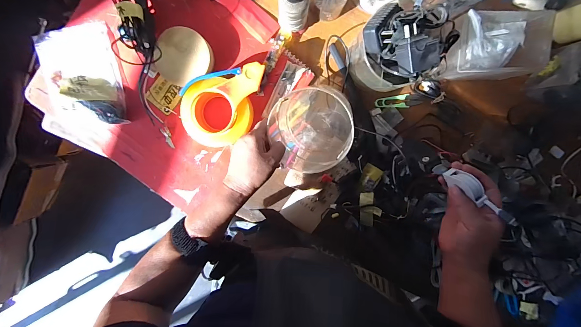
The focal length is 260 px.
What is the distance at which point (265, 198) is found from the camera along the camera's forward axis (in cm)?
53.2

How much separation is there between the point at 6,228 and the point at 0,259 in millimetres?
183

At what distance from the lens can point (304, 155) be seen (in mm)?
513

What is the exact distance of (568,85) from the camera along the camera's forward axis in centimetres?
44.5

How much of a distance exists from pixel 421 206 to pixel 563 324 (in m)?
0.401

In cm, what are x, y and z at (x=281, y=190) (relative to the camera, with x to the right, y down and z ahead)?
(-1.9, 5.5, 53.6)

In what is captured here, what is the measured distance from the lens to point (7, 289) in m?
1.230

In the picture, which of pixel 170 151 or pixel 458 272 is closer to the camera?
pixel 458 272

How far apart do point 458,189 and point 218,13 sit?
1.611 ft

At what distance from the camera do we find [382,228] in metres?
0.523

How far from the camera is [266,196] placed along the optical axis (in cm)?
53.3

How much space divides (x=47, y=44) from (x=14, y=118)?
25.96 inches

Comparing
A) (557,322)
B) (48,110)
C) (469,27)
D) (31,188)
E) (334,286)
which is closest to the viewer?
(334,286)

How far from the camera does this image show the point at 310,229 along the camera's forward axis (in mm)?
536

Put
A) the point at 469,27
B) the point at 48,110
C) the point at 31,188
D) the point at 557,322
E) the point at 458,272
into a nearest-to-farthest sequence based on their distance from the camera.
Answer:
the point at 458,272 < the point at 469,27 < the point at 48,110 < the point at 557,322 < the point at 31,188

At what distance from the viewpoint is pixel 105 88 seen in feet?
1.608

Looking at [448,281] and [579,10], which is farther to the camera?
[579,10]

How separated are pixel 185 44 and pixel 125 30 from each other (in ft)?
0.295

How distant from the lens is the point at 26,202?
42.48 inches

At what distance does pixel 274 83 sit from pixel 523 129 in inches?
19.29

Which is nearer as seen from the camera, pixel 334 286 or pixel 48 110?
pixel 334 286

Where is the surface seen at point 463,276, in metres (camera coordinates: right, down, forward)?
(0.220, 0.144, 0.331)

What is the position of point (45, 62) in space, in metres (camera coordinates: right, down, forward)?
(-0.441, -0.182, 0.470)
